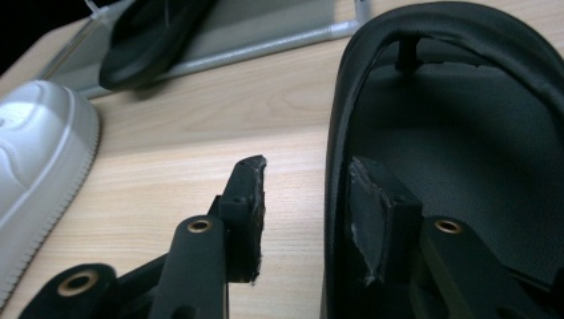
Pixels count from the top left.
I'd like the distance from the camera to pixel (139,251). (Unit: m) 0.188m
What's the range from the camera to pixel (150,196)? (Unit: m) 0.215m
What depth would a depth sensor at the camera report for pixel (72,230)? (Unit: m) 0.223m
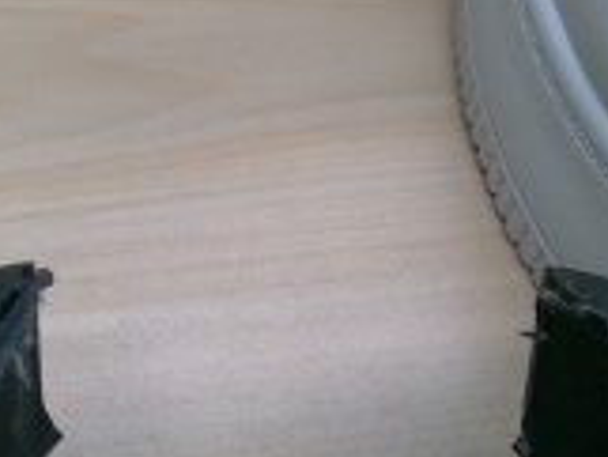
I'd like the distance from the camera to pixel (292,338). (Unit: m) 0.128m
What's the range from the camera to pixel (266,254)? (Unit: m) 0.137m
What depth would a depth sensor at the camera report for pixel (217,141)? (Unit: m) 0.152m
